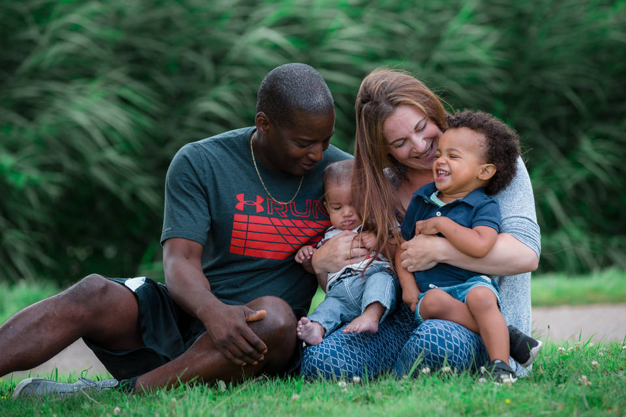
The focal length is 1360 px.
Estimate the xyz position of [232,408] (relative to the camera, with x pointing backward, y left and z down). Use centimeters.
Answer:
(-467, 28, 69)

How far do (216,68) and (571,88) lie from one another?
3592 millimetres

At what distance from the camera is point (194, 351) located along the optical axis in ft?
17.5

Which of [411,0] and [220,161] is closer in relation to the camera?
[220,161]

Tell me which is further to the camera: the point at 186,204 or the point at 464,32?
the point at 464,32

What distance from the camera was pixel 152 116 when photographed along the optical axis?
11.8m

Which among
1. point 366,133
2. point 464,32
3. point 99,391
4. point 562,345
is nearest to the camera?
point 99,391

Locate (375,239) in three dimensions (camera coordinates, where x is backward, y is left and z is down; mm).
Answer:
(-6145, -284, 140)

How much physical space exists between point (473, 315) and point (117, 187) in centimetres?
595

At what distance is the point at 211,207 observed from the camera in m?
6.08

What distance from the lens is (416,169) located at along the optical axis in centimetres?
652

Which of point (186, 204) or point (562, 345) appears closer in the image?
point (186, 204)

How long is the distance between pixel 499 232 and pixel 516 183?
30cm

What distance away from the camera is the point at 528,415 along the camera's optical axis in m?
4.30

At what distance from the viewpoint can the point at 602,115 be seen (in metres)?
13.3

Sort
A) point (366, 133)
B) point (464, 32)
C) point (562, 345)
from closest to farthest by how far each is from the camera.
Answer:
point (366, 133) → point (562, 345) → point (464, 32)

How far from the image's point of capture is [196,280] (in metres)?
5.52

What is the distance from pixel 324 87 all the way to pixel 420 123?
468 millimetres

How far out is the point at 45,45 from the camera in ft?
36.2

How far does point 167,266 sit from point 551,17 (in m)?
8.37

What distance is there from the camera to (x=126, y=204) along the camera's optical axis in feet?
36.7

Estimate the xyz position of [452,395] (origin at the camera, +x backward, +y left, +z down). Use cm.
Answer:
(-463, -47, 64)

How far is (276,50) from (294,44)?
0.55ft
